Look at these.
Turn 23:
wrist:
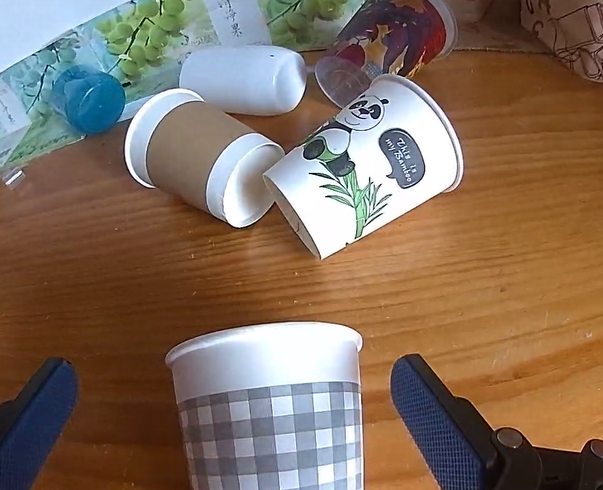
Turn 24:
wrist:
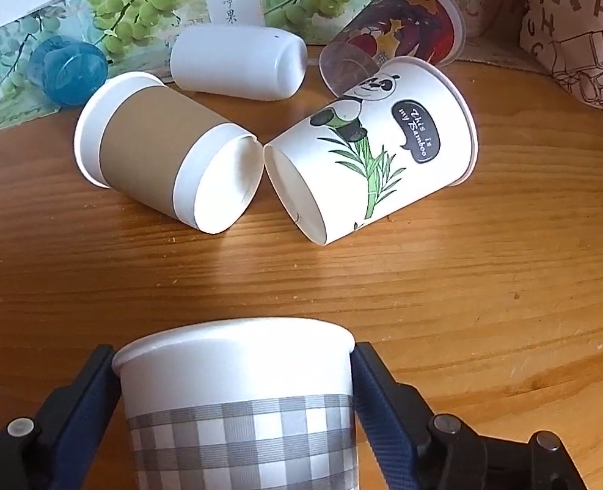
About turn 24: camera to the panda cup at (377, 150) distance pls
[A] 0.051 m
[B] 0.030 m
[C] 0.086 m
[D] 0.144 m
[D]
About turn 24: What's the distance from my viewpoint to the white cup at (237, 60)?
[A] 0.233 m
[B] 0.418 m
[A]
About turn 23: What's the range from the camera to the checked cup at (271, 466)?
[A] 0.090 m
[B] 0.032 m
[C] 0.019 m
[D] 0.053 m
[A]
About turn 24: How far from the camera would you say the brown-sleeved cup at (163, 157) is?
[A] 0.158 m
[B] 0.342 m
[A]
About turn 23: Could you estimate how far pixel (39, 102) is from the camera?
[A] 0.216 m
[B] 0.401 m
[B]
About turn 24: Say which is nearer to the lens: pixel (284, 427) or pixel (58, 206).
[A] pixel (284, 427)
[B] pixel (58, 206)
[A]
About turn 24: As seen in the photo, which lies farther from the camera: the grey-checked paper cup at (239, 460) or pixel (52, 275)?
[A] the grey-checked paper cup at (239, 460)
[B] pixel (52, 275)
[B]
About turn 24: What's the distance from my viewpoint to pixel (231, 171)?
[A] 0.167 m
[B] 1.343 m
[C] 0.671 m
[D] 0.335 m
[A]
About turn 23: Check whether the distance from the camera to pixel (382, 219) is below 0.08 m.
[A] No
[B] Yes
[A]
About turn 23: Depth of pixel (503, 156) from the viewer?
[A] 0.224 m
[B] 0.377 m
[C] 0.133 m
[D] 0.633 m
[A]
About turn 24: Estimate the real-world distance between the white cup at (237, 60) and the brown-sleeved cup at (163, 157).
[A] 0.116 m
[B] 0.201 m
[A]
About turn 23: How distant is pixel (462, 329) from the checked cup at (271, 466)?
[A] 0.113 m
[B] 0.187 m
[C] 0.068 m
[A]
